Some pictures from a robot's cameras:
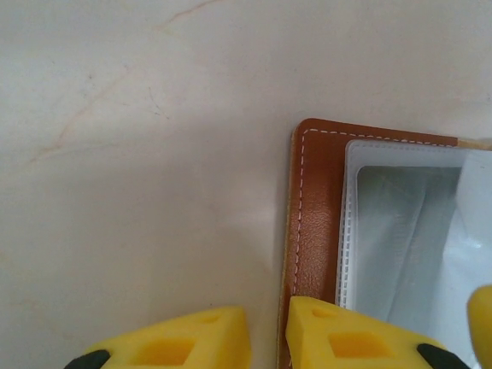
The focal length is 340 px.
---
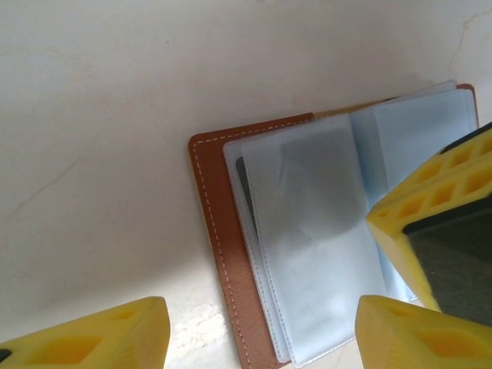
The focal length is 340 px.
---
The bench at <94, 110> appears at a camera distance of 12.4 centimetres.
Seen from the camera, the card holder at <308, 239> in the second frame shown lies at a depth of 14.9 centimetres.
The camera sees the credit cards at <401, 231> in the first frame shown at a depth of 9.6 centimetres.
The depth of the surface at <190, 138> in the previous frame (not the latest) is 8.0 centimetres.
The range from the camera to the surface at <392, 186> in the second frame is 16.3 centimetres.
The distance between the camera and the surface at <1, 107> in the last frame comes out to 11.5 centimetres.
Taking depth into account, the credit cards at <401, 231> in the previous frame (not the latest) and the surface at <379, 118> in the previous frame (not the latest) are 3.3 centimetres apart.
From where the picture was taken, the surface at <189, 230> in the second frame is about 13.7 centimetres away.
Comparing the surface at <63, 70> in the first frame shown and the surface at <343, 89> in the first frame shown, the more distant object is the surface at <343, 89> in the first frame shown.
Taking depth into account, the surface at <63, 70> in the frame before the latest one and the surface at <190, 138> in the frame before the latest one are 2.9 centimetres apart.
